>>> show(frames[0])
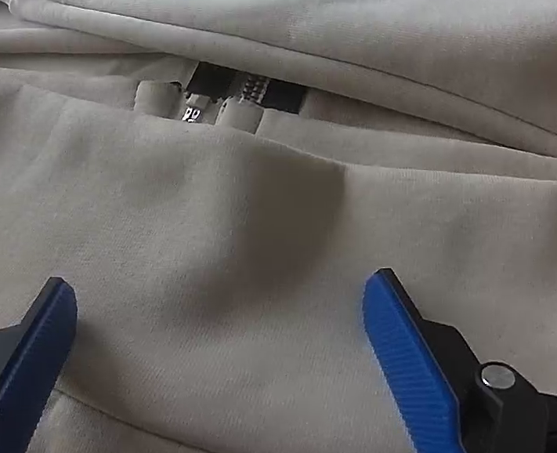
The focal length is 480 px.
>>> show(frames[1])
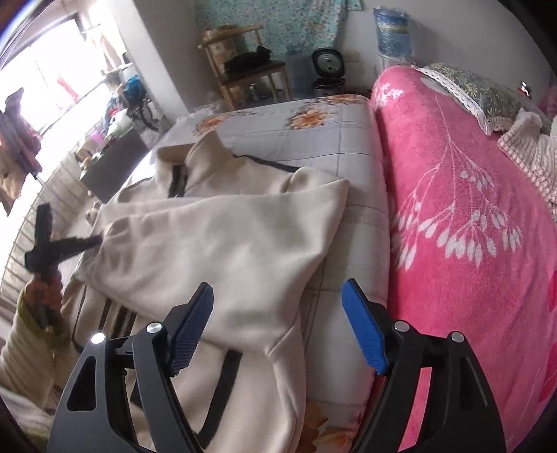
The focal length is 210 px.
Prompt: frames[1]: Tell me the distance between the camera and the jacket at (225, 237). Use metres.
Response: Looks like 0.240 meters.

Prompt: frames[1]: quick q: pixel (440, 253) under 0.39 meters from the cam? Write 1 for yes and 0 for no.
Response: 1

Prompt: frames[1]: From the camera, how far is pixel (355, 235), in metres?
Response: It's 0.208 meters away.

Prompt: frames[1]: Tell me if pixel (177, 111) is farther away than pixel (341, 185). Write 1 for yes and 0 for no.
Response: 1

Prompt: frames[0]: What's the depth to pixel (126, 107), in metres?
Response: Roughly 0.163 meters from the viewpoint.

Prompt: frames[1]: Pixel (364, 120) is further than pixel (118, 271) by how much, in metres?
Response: Around 0.076 meters deeper.

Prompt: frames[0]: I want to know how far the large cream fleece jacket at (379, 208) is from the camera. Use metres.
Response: Close to 0.134 meters.

